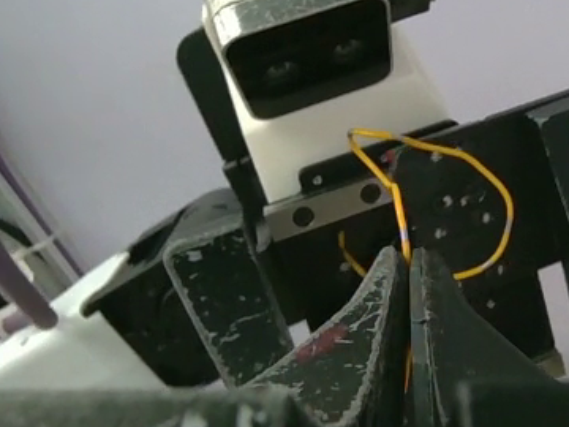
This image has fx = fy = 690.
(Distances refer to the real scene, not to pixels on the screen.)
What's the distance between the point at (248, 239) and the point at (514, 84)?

About 0.427 metres

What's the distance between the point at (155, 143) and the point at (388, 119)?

About 0.465 metres

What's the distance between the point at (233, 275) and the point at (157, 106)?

About 0.460 metres

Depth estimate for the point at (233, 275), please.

About 0.180 metres

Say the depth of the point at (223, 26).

About 0.165 metres

